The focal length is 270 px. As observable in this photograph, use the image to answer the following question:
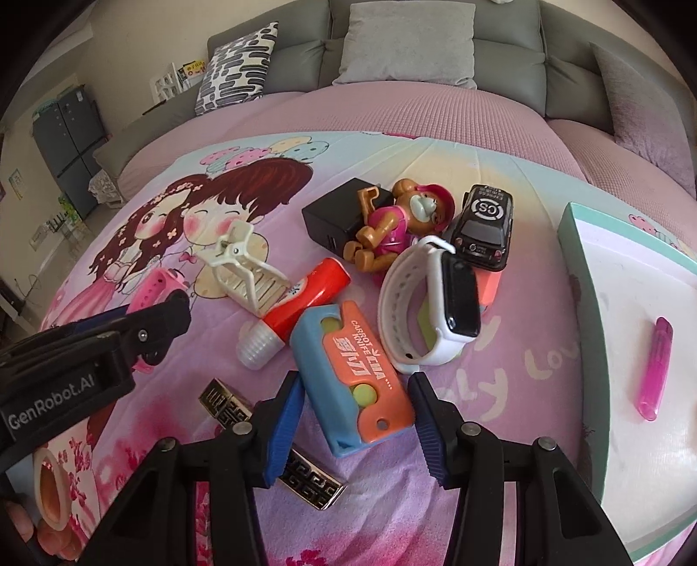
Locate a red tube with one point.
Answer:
(301,309)

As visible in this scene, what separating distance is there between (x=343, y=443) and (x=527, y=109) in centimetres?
81.8

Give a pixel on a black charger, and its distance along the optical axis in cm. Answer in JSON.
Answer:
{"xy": [336, 213], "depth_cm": 15.8}

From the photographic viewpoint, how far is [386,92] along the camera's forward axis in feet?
1.462

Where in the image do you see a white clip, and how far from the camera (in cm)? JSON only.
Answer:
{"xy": [244, 270], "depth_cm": 13.7}

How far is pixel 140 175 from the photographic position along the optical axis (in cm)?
64.8

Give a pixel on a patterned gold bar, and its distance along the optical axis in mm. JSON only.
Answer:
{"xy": [305, 479], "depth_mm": 88}

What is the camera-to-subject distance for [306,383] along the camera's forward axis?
10.9 cm

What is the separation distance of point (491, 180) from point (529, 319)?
0.147m

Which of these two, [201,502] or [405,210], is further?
[405,210]

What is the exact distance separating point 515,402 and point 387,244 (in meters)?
0.107

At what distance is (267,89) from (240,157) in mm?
805

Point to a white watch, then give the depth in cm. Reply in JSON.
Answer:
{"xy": [436, 305], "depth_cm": 10.1}

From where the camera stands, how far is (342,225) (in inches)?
5.97

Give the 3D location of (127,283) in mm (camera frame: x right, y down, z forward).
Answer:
(-227, -25, 198)

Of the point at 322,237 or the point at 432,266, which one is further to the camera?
the point at 322,237

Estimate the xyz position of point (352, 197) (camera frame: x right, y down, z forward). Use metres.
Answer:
(-0.001, -0.073, 0.167)

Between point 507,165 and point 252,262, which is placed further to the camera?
point 507,165

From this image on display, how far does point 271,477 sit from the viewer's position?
0.206 feet

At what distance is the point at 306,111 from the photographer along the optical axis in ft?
1.419

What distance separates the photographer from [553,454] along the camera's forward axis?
0.177ft

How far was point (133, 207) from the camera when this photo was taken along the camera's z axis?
29.7 centimetres

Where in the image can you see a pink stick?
[656, 370]
